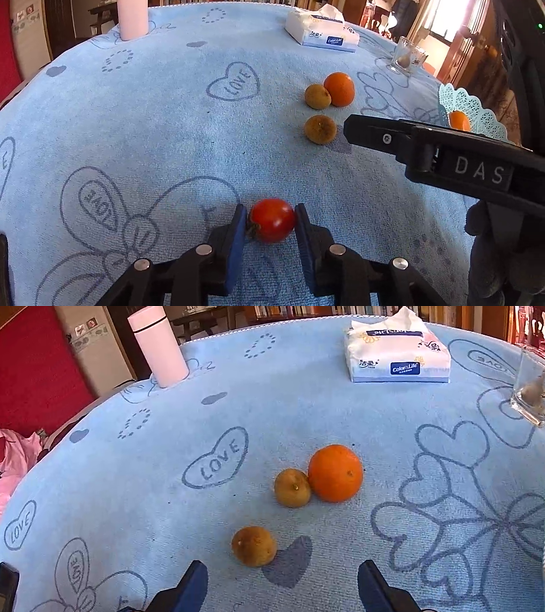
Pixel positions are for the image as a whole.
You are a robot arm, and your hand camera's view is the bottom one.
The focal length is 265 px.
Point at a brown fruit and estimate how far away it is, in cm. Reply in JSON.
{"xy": [254, 546], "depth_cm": 15.6}
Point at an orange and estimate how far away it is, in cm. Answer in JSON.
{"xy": [335, 473], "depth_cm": 16.9}
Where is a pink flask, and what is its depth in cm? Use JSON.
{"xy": [159, 345], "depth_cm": 36.6}
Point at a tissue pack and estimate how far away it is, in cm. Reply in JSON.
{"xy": [398, 355], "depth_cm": 24.5}
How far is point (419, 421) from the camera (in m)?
0.216
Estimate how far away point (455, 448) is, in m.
0.188
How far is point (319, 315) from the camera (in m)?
1.306
